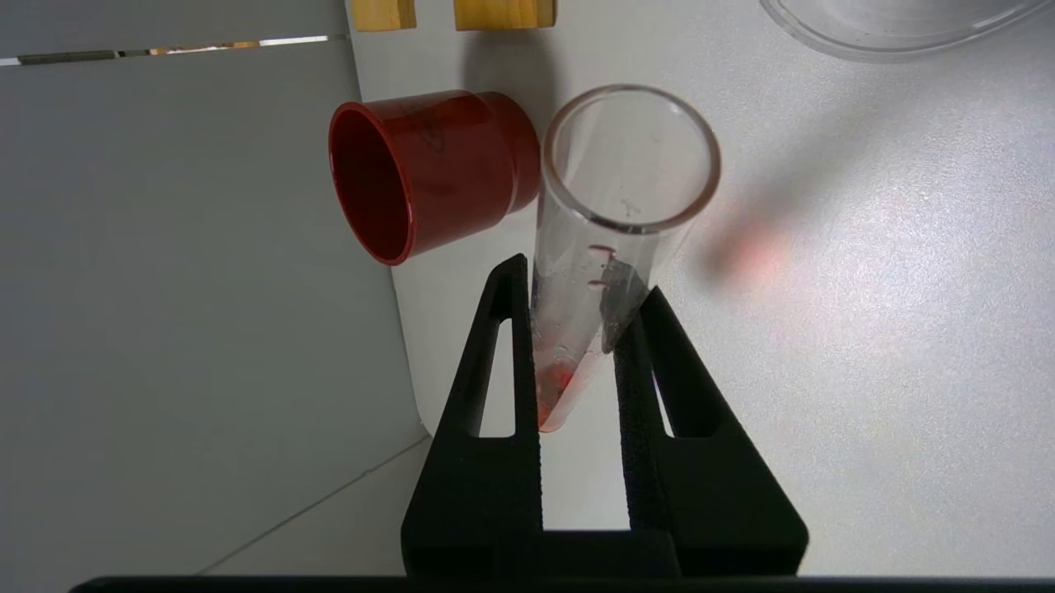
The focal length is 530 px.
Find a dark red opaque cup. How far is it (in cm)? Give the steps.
Location: (433, 153)
Edge pixels: (427, 94), (444, 243)
Apparent size = √((444 - 427)² + (243 - 94)²) = 150 px
True size ≈ 7.5 cm
Distance from the camera = focal length × true size / apparent size = 530 × 7.5 / 150 = 26.5 cm
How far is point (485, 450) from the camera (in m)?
0.081
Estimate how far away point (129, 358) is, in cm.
38.5
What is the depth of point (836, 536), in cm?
23.7
